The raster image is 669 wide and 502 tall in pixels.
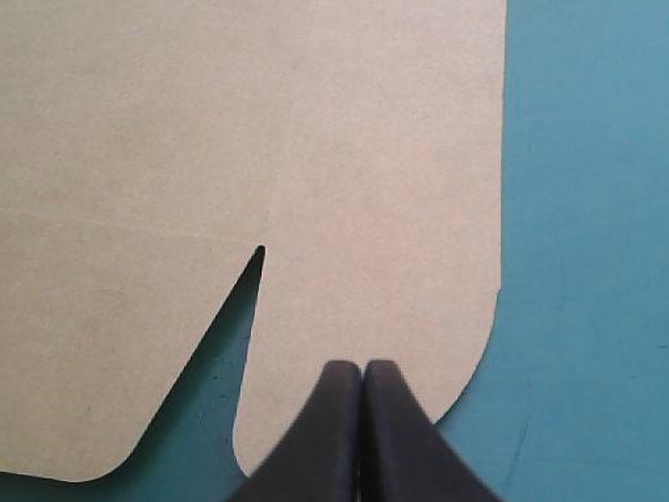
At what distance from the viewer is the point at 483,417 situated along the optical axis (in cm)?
24.5

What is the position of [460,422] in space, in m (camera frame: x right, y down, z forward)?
(0.047, 0.064, 0.244)

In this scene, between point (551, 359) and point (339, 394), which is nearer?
point (339, 394)

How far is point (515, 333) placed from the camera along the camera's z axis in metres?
0.261

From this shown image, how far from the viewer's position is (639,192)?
0.290m

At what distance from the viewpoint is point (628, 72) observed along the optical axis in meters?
0.323

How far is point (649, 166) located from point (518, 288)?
3.63 inches

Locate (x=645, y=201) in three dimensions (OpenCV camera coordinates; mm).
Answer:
(139, -22, 287)

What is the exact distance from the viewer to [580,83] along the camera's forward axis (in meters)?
0.323

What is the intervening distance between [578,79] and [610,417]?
17.0 centimetres

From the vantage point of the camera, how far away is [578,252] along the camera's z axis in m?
0.277

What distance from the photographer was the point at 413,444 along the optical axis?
0.291ft

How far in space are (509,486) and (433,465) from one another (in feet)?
0.547

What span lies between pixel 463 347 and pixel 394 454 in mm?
167

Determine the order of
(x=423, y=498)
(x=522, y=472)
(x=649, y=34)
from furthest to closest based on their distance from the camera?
(x=649, y=34) > (x=522, y=472) > (x=423, y=498)

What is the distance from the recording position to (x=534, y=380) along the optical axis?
0.251 metres

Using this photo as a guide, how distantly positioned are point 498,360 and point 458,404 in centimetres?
2.4

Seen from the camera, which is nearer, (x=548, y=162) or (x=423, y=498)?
(x=423, y=498)

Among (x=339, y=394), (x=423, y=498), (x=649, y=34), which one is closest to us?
(x=423, y=498)

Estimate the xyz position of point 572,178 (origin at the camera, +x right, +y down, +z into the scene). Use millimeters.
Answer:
(109, -33, 295)

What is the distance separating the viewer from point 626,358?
25.3 centimetres

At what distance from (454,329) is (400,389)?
5.86 inches

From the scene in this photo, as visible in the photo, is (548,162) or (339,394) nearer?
(339,394)
